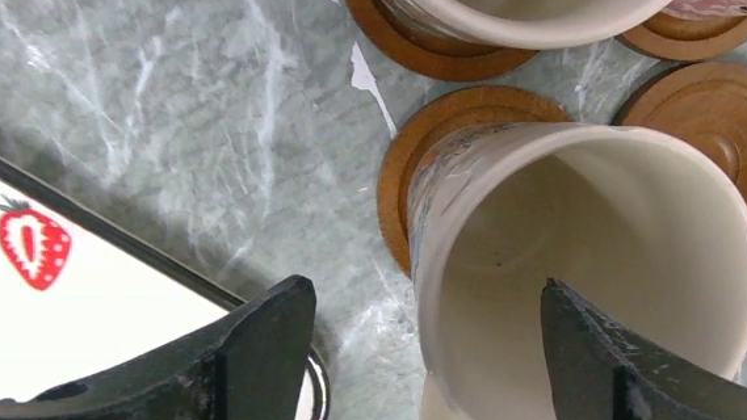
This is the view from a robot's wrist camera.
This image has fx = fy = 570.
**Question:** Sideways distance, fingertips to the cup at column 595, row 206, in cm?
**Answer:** right by 6.3

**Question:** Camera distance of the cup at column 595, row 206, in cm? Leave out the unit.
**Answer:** 22.1

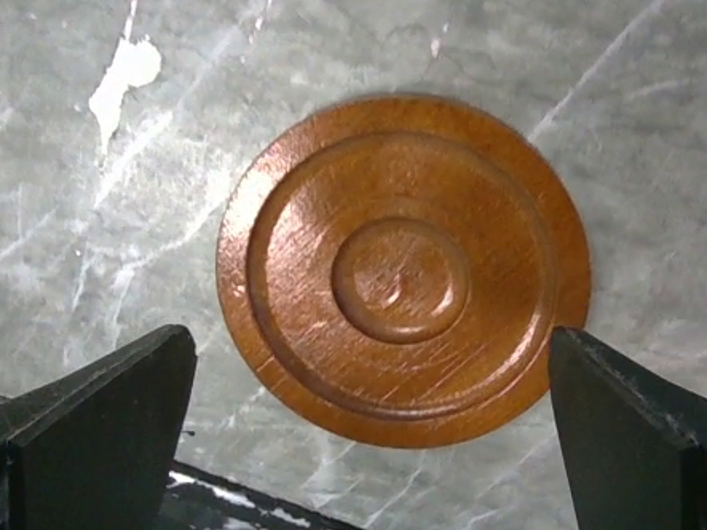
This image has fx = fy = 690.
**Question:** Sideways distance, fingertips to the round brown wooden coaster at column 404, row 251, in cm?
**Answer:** right by 0.8

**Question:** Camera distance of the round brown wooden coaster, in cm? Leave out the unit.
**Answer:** 20.4

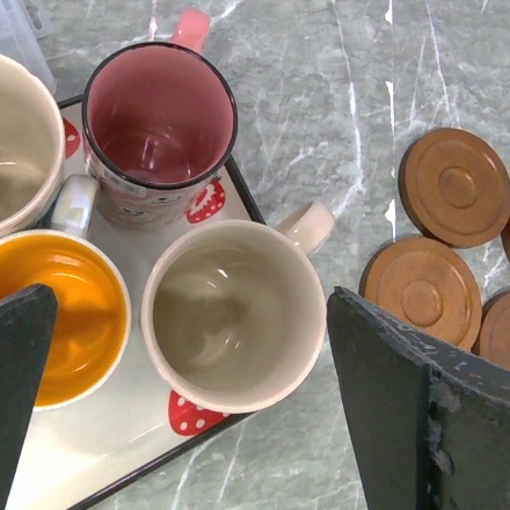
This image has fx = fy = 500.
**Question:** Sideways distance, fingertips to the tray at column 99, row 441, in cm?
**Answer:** left by 7.0

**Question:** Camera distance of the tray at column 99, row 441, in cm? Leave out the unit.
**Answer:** 34.5

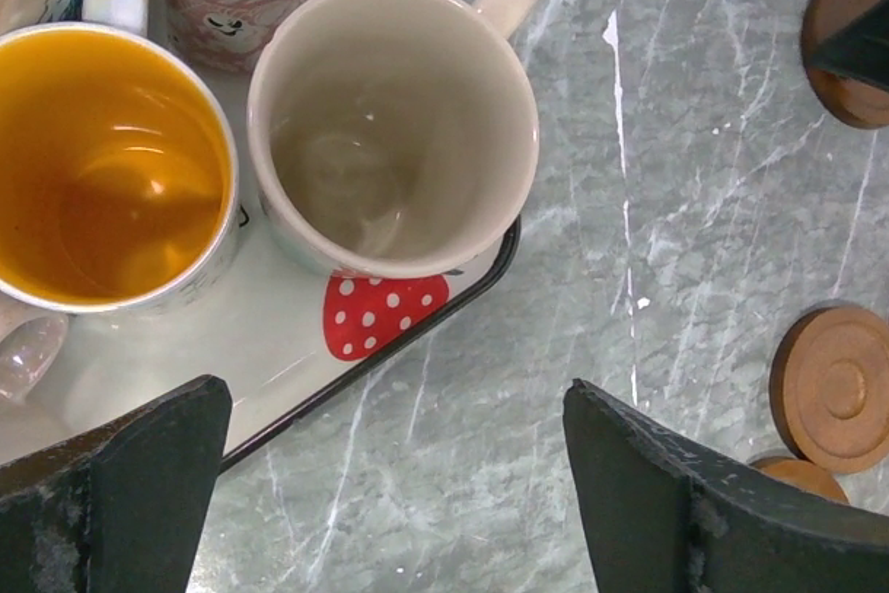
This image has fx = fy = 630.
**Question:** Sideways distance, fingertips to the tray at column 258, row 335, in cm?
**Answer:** left by 7.4

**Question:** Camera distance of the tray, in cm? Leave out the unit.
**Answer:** 31.4

